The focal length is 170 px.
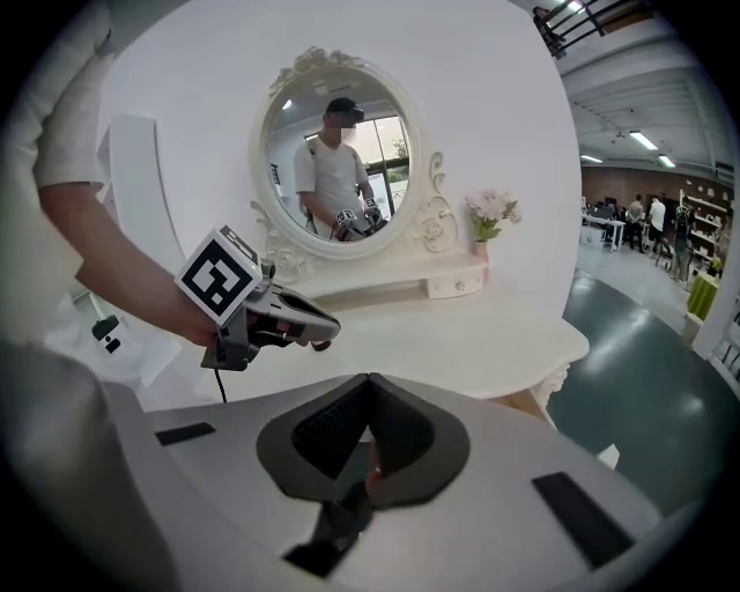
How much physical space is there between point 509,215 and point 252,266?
56.0cm

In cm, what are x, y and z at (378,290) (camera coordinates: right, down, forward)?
(2.1, -0.6, 61.2)

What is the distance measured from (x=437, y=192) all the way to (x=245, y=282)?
535 millimetres

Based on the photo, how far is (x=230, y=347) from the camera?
0.148m

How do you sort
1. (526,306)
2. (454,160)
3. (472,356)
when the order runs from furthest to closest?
(454,160), (526,306), (472,356)

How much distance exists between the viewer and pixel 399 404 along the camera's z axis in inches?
2.98

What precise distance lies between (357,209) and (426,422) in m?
0.569

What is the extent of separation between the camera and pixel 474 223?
47.1cm

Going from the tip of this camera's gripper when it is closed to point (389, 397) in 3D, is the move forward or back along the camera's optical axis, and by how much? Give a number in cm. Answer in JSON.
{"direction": "back", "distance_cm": 2.3}

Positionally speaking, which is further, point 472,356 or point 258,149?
point 258,149

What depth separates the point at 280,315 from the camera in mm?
174

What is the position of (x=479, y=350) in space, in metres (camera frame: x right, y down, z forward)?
(0.210, 0.115, 0.305)

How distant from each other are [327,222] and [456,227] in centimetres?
41.2

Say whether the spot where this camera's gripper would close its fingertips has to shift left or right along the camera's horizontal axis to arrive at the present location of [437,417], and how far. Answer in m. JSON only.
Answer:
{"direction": "right", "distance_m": 0.033}

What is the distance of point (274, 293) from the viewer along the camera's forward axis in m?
0.209

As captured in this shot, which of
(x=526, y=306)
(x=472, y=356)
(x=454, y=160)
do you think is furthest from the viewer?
(x=454, y=160)

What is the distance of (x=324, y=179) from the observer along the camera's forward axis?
484 millimetres

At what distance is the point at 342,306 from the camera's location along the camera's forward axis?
1.893 feet

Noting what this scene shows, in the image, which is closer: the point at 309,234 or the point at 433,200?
the point at 433,200

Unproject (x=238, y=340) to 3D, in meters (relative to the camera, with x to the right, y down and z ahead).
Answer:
(-0.134, 0.048, 0.147)

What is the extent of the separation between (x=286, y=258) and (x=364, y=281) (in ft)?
0.938

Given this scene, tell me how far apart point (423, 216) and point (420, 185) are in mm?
94

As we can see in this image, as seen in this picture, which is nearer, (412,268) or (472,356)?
(472,356)

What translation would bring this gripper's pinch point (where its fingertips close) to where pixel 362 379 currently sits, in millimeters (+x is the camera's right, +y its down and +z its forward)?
(1, -1, -8)

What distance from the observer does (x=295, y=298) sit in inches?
9.18

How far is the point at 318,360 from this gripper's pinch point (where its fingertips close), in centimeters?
31.4

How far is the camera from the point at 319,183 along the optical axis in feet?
1.602
